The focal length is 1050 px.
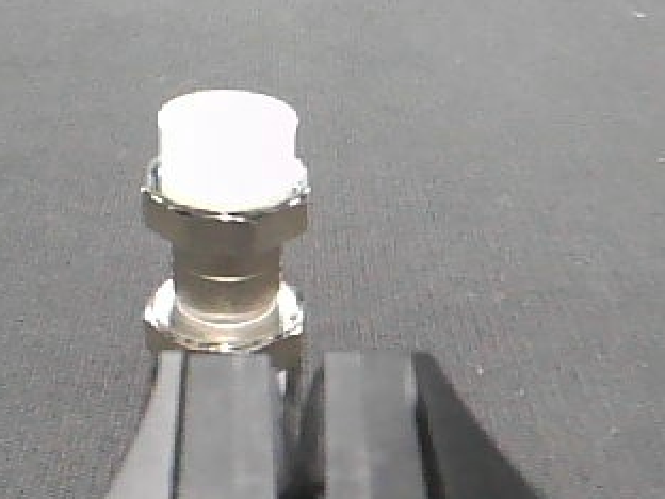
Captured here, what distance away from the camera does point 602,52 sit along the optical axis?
64.7 centimetres

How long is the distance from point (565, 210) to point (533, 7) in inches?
11.97

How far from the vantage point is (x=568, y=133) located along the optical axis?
536 millimetres

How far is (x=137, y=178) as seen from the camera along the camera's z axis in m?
0.47

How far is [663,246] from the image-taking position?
437 mm

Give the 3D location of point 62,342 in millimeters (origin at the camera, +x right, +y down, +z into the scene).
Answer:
(-92, 32, 364)

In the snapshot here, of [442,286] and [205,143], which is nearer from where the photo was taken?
[205,143]

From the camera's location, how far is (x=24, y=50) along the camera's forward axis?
0.60 m

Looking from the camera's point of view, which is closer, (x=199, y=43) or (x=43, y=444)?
(x=43, y=444)

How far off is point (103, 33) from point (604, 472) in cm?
42.9

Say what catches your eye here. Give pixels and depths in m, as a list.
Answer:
- white cap [226,146]: 0.269 m

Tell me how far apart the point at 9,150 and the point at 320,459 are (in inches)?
16.80

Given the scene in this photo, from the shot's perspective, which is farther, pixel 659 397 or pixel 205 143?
pixel 659 397

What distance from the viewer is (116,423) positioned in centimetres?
32.8

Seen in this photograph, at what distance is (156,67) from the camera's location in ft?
1.93

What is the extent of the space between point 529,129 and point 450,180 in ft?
0.26

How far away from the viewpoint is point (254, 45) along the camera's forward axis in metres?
0.63

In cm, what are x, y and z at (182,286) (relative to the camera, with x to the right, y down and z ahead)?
(-4.2, 1.0, 29.4)
